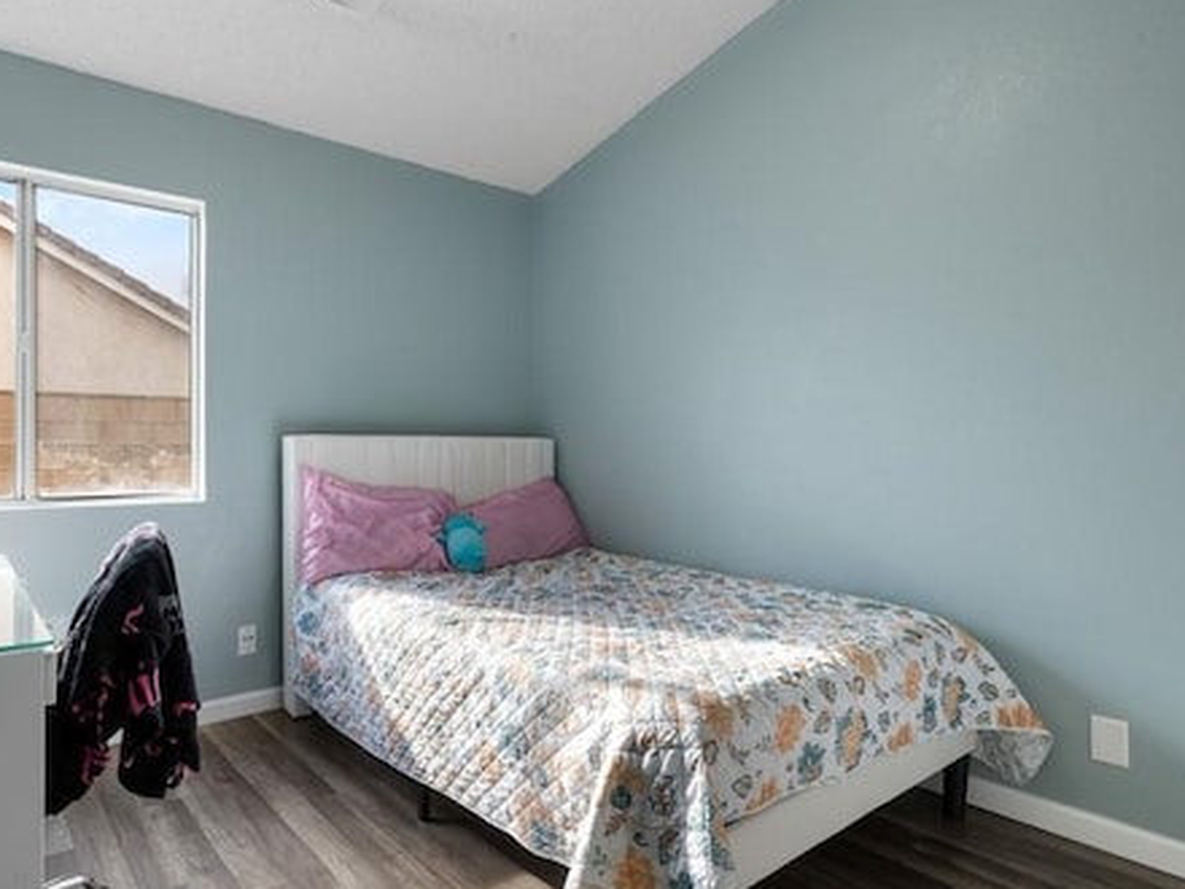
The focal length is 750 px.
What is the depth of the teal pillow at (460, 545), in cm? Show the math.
Edge pixels: (463, 510), (463, 572)
True span: about 25.3 cm
Span in pixels = 572 - 510 = 62 px
Depth = focal length * true span / span in pixels = 750 * 25.3 / 62 = 306.0 cm
